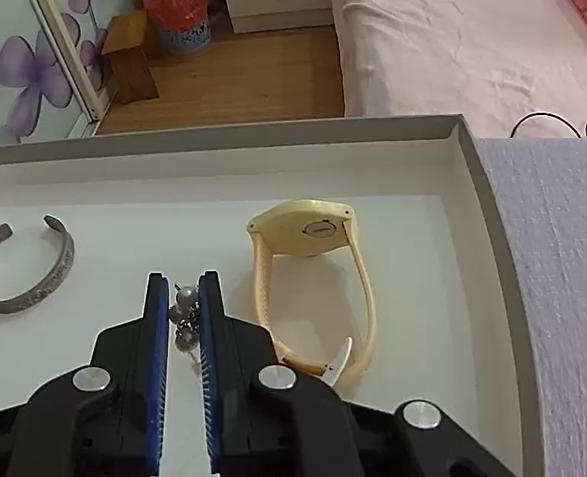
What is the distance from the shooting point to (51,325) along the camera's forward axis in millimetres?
209

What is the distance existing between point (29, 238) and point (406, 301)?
0.210 metres

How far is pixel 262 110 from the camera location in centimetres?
147.1

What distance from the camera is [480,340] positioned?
187 mm

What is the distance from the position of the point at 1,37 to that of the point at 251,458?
1355 millimetres

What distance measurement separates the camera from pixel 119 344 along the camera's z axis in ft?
0.284

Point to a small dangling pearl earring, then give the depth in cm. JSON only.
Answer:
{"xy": [185, 311], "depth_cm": 12.5}

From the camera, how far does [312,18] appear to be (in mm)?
1714

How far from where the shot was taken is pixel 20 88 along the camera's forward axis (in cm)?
112.3

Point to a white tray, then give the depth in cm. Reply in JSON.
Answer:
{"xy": [208, 133], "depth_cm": 24.6}

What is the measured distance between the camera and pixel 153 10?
157.9 cm

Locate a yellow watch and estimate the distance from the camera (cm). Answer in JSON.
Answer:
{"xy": [302, 224], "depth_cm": 19.7}

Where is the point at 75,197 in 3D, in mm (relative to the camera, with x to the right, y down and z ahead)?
(-131, -23, 259)

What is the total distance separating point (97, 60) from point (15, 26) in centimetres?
44.8

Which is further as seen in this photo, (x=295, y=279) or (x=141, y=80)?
(x=141, y=80)

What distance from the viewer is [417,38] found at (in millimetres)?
876

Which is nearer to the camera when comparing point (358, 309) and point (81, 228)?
point (358, 309)

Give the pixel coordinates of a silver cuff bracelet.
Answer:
(23, 305)

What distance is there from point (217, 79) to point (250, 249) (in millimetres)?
1518

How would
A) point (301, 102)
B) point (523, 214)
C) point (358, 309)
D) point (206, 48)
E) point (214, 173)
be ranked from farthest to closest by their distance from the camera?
point (206, 48) → point (301, 102) → point (214, 173) → point (523, 214) → point (358, 309)

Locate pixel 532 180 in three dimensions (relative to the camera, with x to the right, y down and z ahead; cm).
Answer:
(13.9, -2.7, 24.2)
